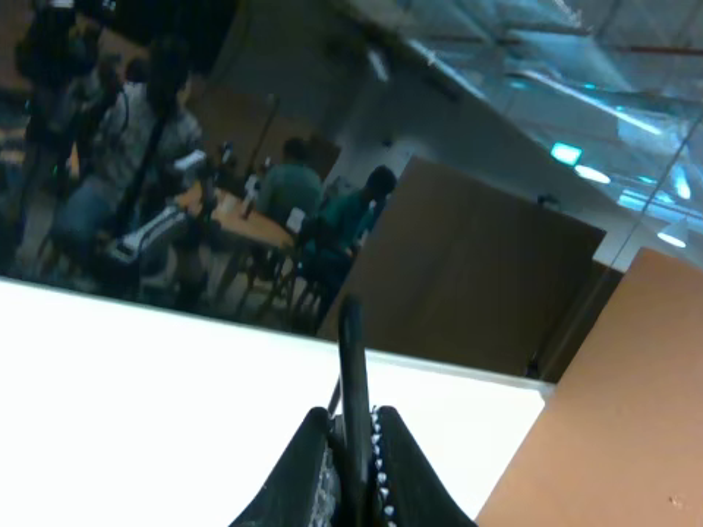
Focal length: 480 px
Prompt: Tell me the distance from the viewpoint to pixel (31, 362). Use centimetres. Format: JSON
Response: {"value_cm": 50.4}

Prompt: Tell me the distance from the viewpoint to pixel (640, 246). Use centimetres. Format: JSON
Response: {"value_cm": 110.4}

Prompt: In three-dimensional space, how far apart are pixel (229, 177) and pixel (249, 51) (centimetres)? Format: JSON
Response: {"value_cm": 15.2}

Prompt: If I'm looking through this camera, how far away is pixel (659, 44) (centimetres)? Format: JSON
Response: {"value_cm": 107.2}

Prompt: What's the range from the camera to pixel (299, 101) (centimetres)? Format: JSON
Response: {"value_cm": 61.4}

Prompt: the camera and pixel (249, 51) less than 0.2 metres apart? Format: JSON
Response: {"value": false}

